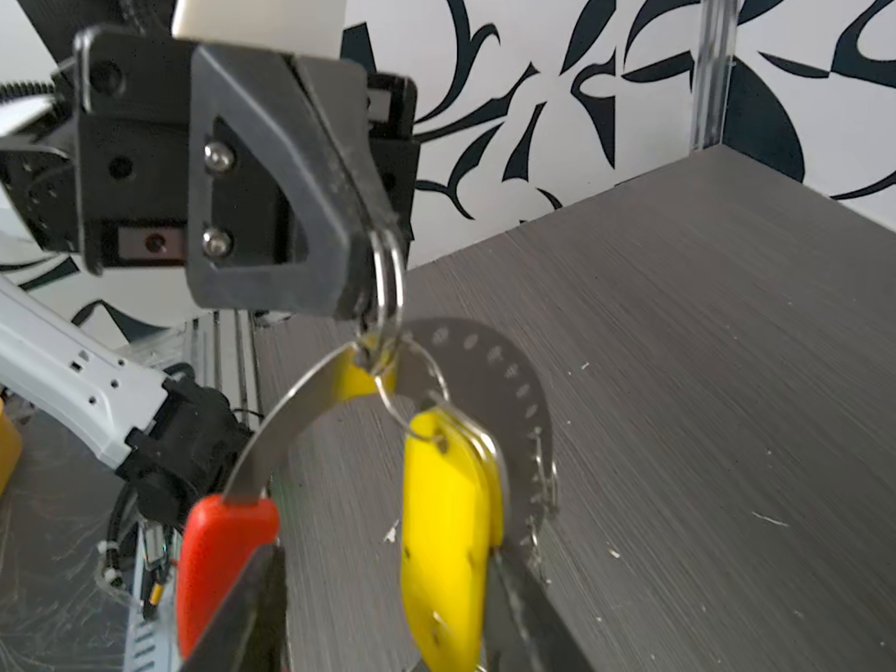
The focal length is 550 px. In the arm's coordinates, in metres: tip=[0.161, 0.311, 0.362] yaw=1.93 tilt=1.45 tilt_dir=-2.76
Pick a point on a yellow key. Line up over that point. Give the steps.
Yellow key: pixel (451, 477)
Spot straight below the gripper: (389, 594)
Offset right in the picture: about 0.015 m
Offset up in the picture: about 0.006 m
Picture right, in the arm's axes = (cos(yaw), sin(yaw)) = (cos(1.93), sin(1.93)) = (-0.352, 0.936)
Picture up, in the arm's axes = (-sin(yaw), cos(yaw)) = (-0.936, -0.352)
Move = offset right * picture right + offset up * picture up = 0.015 * (-0.352, 0.936) + 0.006 * (-0.936, -0.352) = (-0.011, 0.012) m
Target = tip + move = (0.161, 0.311) + (-0.011, 0.012) = (0.150, 0.323) m
Length of the move = sqrt((-0.011)^2 + 0.012^2) = 0.016 m
Lined up before the move (within 0.02 m)? 0.016 < 0.02, so yes
